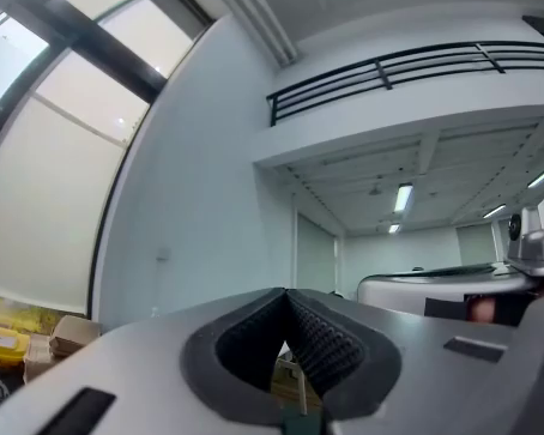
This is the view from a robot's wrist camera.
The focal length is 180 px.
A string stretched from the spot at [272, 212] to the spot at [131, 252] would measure 1.7m.
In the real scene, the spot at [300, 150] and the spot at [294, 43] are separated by 2.4m, point to point.
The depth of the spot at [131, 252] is 0.9m.
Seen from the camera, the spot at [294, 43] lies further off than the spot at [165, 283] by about 1.2m.
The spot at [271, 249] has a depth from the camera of 2.2m.
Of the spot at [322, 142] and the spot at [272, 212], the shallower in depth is the spot at [322, 142].
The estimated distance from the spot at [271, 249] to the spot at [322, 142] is 1.4m.
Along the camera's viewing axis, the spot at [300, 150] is 1.7m out.
